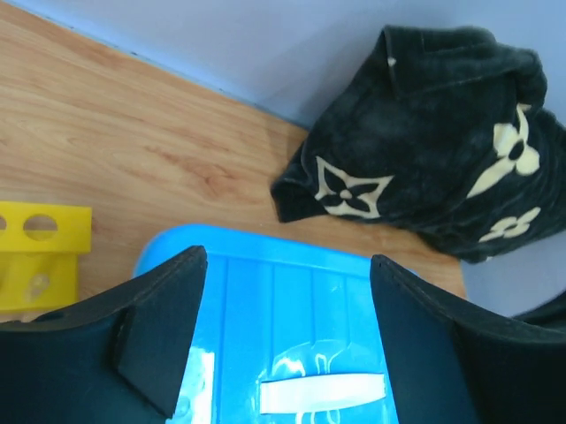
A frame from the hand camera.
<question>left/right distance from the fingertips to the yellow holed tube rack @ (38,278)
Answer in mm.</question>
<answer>233 millimetres to the left or so.</answer>
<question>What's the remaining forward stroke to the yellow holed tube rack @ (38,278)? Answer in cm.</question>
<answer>Roughly 7 centimetres ahead of the tips.</answer>
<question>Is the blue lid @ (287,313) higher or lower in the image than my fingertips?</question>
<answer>In the image, the blue lid @ (287,313) appears lower than the fingertips.</answer>
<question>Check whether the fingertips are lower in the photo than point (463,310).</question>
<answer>No.</answer>
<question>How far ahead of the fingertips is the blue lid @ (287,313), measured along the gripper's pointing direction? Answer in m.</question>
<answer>Around 0.03 metres to go.</answer>
